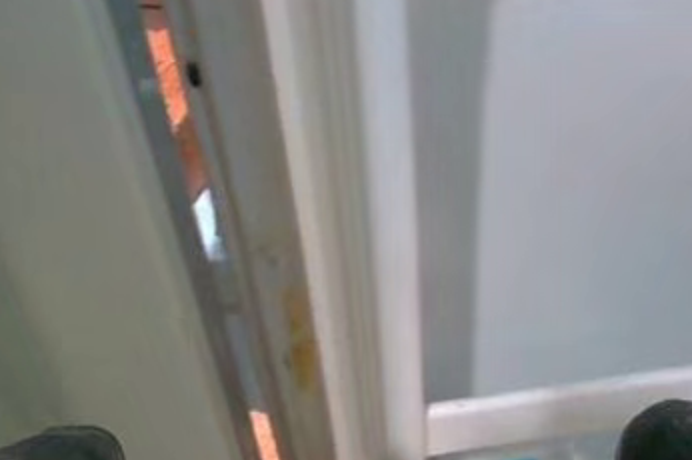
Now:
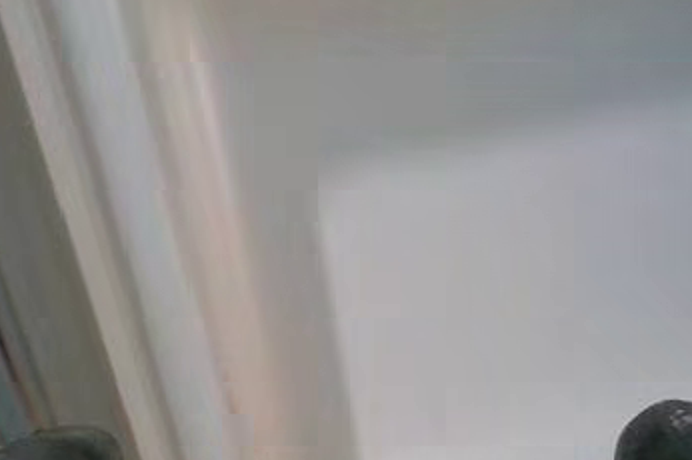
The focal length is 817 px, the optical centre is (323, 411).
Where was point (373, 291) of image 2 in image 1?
out of view
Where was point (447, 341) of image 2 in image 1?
out of view
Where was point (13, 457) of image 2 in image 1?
on the gripper
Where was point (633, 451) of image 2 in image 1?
on the gripper
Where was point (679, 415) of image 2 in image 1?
on the gripper
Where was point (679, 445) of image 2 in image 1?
on the gripper
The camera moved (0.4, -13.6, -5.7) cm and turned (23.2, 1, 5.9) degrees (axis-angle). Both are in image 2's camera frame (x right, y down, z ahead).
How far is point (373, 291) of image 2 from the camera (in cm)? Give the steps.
Match in image 1: out of view, so can't triangulate
Depth by eye ≈ 27.0 cm
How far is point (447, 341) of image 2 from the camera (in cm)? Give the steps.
Match in image 1: out of view, so can't triangulate
Depth by eye ≈ 28.0 cm
